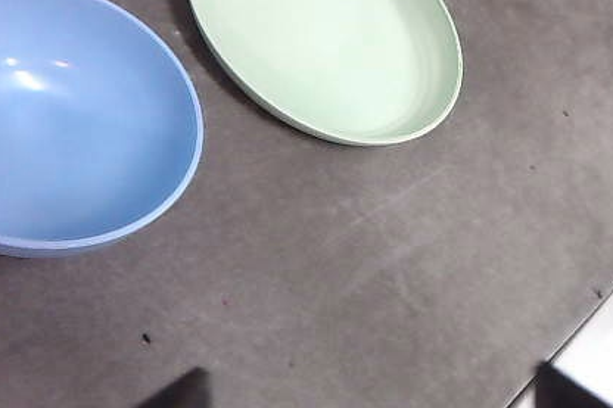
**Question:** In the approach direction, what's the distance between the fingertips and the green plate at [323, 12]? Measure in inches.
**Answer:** 15.2 inches

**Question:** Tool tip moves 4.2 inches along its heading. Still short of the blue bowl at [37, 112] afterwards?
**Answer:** yes

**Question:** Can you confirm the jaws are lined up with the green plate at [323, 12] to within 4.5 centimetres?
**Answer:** no

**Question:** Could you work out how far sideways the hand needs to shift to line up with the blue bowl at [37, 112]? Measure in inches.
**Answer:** left: 6.6 inches

